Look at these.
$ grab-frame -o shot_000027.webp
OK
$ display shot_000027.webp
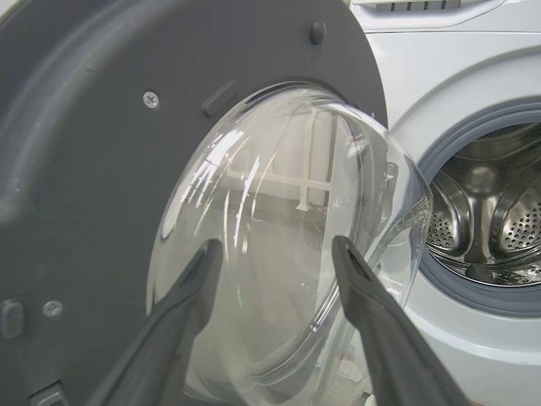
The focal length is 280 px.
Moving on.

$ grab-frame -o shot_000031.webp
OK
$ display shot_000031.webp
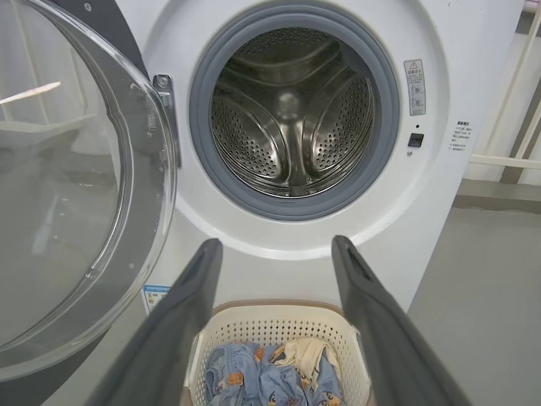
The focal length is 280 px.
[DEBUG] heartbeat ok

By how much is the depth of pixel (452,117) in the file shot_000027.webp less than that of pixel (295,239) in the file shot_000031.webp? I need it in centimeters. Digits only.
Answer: 16.0
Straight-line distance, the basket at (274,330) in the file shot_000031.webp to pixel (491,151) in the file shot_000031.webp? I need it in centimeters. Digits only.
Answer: 137.7
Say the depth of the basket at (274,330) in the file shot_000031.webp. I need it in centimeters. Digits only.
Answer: 55.0
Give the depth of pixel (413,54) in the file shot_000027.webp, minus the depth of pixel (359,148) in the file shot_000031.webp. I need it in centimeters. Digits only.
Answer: -12.0
